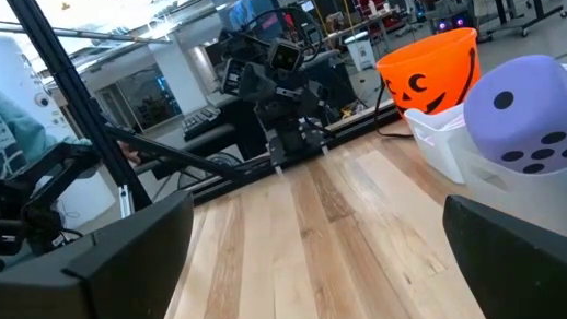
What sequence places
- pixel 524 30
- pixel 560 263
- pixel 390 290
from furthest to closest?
pixel 524 30 → pixel 390 290 → pixel 560 263

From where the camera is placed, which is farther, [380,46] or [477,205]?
[380,46]

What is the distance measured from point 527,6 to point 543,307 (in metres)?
6.091

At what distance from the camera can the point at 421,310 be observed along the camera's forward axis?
1.011 ft

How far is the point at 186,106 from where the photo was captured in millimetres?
5302

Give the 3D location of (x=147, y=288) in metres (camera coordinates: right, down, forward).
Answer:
(-0.030, 0.029, 0.081)

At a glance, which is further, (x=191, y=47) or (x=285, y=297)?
(x=191, y=47)

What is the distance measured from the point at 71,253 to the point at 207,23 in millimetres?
5584

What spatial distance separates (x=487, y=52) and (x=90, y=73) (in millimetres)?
5134

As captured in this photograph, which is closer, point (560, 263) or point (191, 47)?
point (560, 263)

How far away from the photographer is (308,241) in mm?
477

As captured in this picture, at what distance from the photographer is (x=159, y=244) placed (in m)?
0.085

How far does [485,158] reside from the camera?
33.3 centimetres

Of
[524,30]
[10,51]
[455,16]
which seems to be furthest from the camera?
[455,16]

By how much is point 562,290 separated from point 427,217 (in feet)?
1.227

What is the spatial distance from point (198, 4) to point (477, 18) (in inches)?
155.03

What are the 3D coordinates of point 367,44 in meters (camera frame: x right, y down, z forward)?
(1.121, -1.545, 4.693)

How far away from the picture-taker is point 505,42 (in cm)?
417.9

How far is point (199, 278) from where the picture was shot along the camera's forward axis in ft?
1.648

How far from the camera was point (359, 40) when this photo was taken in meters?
4.690

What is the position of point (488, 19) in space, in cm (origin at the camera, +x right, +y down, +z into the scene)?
(282.8, -193.7, 477.4)

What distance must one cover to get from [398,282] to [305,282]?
4.13 inches

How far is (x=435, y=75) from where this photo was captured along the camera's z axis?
0.587 meters
